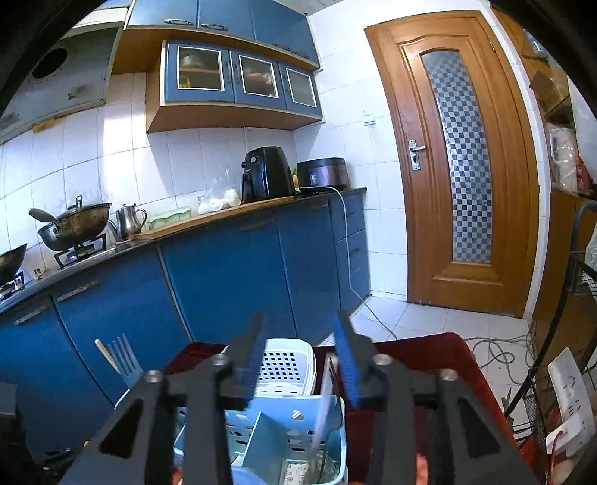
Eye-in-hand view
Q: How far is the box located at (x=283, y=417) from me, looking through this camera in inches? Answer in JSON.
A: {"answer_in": 6}
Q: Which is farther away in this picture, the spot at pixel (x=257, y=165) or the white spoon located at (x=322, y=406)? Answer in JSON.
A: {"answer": "spot at pixel (x=257, y=165)"}
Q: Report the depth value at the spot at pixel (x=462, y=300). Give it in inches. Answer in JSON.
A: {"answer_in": 45}
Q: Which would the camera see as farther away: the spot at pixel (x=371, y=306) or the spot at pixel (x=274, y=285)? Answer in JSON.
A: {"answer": "spot at pixel (x=371, y=306)"}
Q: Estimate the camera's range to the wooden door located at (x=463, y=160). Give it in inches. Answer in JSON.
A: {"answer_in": 36}
